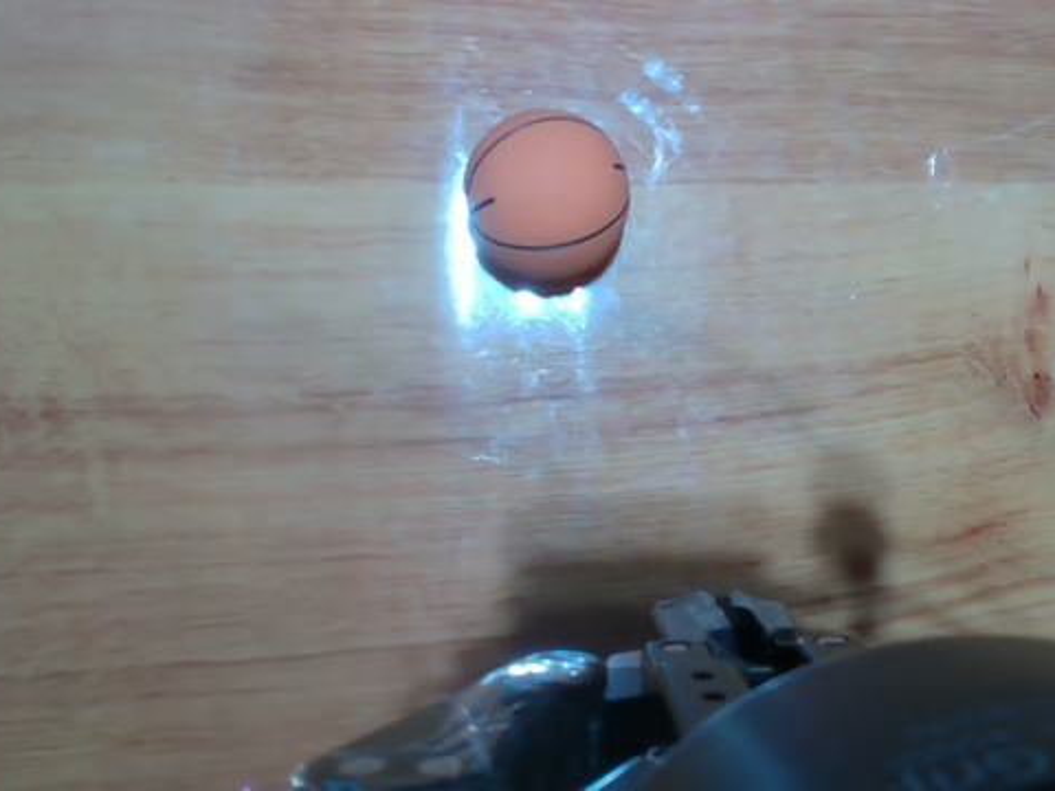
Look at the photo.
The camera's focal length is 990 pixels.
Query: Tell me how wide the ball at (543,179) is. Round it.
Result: About 2 inches
